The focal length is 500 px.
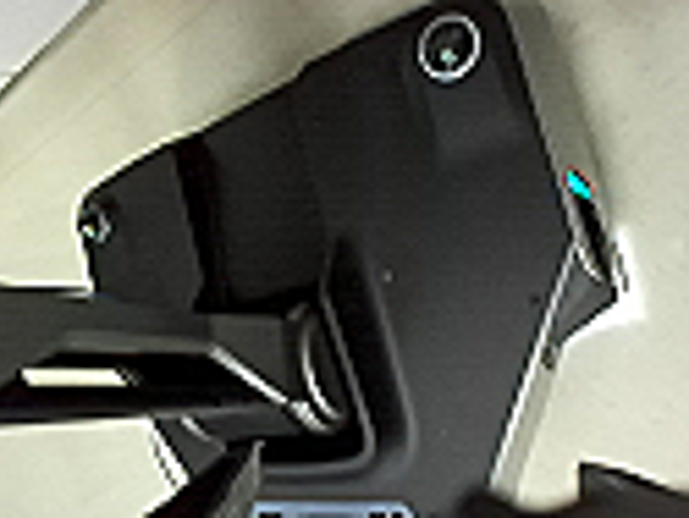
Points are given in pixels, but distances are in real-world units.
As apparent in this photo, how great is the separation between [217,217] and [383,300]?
0.888ft

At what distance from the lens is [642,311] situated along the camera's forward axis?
0.665 metres

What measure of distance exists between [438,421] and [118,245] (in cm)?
49.3

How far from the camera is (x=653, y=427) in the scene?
2.238 ft

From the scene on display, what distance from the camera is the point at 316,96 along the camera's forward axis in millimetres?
506

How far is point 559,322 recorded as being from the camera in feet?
1.415

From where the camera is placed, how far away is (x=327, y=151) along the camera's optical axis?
505 millimetres

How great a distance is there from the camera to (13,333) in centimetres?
23.0

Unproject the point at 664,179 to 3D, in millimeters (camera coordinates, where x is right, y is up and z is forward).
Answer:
(401, 101, 627)

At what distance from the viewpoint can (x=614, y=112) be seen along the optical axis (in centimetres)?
63.7

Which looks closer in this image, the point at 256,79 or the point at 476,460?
the point at 476,460

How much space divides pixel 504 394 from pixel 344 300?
0.171 metres

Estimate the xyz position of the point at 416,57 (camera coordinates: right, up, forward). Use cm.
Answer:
(6.5, 18.3, 45.3)

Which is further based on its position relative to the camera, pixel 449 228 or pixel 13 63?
pixel 13 63

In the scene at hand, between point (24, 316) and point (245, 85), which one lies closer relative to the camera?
point (24, 316)

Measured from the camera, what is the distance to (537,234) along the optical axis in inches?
16.46

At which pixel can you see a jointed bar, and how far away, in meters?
[85,349], 0.278 meters

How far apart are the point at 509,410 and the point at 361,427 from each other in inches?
5.44
